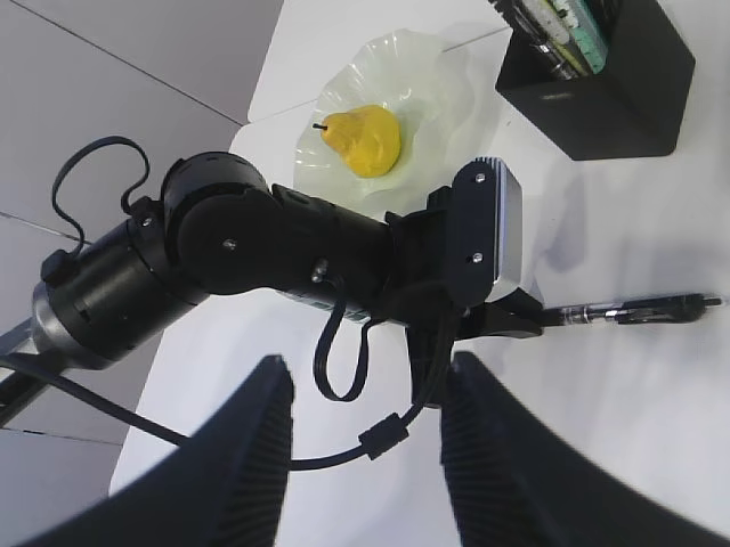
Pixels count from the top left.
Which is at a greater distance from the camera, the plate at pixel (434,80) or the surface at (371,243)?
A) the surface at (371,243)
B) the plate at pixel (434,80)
B
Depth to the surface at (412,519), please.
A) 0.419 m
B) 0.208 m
A
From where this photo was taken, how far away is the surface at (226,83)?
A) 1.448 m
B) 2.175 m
A
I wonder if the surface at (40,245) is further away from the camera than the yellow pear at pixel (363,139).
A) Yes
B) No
A
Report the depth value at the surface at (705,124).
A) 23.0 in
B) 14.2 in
B
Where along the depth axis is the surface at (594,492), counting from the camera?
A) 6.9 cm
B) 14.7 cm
A
